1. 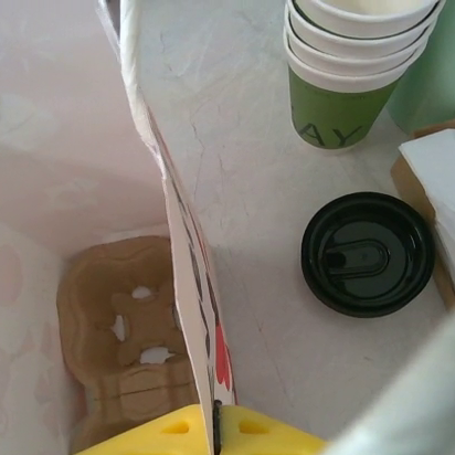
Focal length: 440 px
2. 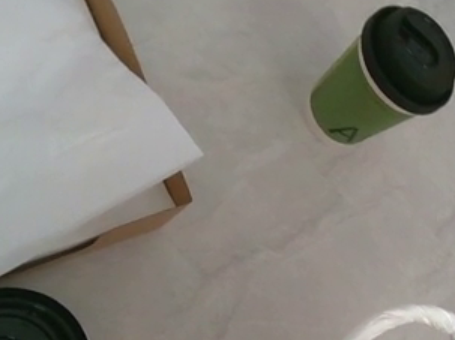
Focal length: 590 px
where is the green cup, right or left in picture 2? right
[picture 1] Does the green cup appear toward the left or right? right
